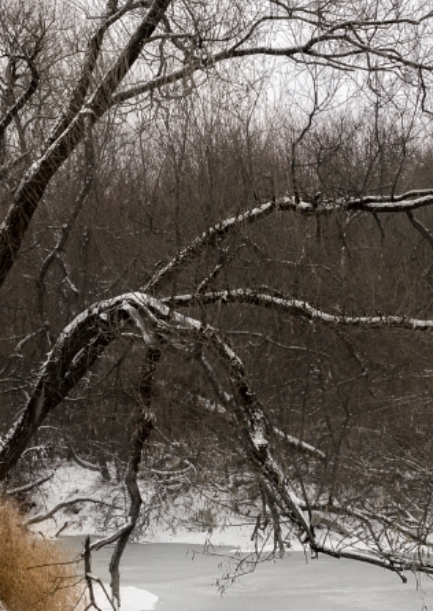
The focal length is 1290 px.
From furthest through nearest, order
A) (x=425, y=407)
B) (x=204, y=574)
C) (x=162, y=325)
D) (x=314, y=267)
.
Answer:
(x=204, y=574) > (x=425, y=407) > (x=314, y=267) > (x=162, y=325)

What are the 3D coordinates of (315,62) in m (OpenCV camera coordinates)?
(1.05, -2.55, 13.41)

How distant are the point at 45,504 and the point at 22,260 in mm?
6398

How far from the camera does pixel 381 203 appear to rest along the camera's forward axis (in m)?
13.6

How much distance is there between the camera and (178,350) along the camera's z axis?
1202 centimetres

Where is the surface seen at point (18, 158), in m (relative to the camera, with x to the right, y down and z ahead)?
(-2.60, -1.92, 16.73)

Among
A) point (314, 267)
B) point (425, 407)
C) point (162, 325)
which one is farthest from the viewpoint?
point (425, 407)

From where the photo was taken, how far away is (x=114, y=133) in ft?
50.6

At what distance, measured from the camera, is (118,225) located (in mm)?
18613

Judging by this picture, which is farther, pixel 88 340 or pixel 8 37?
pixel 8 37

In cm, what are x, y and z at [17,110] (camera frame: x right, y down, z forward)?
(-266, -259, 1694)

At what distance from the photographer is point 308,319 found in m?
13.2

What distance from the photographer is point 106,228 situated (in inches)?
721

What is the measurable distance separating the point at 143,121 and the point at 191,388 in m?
3.26

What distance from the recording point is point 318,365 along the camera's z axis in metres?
14.8

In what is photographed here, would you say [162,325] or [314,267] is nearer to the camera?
[162,325]

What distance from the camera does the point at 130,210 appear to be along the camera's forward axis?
18.5 meters

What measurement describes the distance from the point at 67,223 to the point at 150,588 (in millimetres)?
7734

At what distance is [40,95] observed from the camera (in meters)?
18.5

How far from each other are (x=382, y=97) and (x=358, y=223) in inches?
282

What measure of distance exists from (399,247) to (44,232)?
648cm

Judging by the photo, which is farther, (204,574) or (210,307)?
(204,574)

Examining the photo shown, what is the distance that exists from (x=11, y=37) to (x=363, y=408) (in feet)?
27.6
